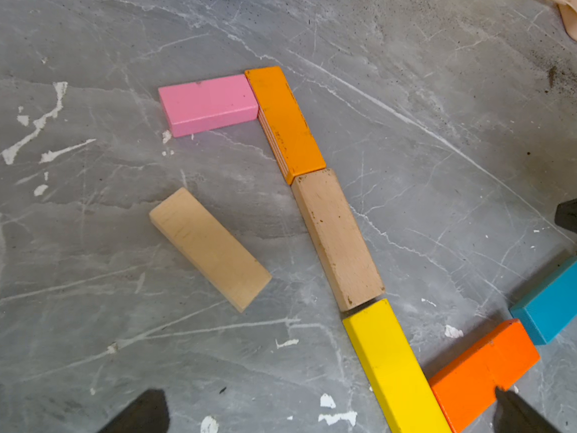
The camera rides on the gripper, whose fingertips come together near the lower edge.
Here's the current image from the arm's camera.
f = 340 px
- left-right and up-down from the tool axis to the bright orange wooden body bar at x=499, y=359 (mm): right: 117; down: 91
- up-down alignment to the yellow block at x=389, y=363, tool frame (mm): down: 74
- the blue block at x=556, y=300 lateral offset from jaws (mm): right: 178
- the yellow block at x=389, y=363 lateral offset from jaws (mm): right: 39
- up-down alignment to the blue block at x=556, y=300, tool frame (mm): down: 80
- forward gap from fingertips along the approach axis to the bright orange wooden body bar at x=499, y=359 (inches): 3.9
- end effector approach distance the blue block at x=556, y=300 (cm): 14.1
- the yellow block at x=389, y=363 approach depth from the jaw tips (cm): 8.0
